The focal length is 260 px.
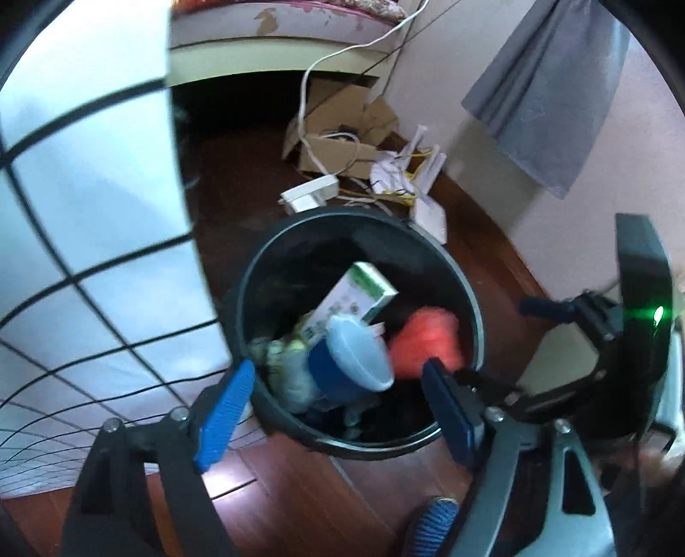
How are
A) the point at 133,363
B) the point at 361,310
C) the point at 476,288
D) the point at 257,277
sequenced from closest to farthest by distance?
1. the point at 133,363
2. the point at 257,277
3. the point at 361,310
4. the point at 476,288

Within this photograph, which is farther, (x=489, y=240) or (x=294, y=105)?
(x=294, y=105)

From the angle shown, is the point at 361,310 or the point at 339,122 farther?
the point at 339,122

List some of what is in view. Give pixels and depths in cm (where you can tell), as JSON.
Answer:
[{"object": "red bag", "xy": [428, 339], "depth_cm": 24.2}, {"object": "grid-patterned sheet", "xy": [86, 214]}, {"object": "cup", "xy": [343, 364]}, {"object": "bin", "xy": [257, 274], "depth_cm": 23.2}]

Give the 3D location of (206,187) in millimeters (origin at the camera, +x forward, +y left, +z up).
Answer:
(576, 328, 271)

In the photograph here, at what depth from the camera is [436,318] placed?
9.95 inches

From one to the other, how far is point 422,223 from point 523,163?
0.295m

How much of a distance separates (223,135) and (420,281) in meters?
0.810

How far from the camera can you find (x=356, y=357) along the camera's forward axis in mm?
199

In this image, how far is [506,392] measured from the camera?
12.1 cm

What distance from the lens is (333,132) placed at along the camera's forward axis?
744 mm

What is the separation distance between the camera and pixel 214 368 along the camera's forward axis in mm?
115

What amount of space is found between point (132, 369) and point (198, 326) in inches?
1.68

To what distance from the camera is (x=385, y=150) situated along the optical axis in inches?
31.84

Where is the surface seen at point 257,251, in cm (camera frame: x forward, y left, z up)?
(22.3, 6.9, 3.6)

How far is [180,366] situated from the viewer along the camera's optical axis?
10.2 cm

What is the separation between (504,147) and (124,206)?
0.593 meters

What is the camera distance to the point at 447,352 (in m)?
0.234
